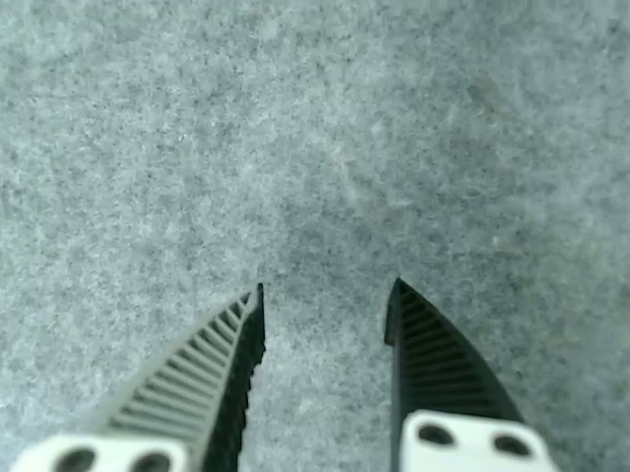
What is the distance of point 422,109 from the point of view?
0.430 feet

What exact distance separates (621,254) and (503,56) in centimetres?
6.7

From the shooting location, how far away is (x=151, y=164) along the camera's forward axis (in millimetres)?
136

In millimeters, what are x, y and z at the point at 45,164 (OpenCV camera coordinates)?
(-82, -22, 138)

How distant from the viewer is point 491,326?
0.436 feet

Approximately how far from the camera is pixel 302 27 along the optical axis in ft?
0.434

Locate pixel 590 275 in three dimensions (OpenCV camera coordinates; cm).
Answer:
(8.1, 1.1, 13.0)

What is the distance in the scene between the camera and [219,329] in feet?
0.346

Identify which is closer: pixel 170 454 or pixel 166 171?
pixel 170 454

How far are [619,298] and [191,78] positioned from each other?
5.60 inches

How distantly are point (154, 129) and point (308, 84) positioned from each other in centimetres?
4.9

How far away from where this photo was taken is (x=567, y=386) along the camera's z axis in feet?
0.436

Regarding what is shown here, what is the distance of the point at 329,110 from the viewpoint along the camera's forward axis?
132mm

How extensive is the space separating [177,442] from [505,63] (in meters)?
0.128

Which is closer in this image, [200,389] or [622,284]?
[200,389]

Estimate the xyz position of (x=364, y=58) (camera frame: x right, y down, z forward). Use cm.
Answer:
(1.6, -5.3, 13.2)

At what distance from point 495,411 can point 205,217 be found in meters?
0.094

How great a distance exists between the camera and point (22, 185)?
0.139 meters

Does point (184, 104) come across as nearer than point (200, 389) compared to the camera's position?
No

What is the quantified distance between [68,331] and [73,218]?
0.035 m

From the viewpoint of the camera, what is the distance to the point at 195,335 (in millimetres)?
102
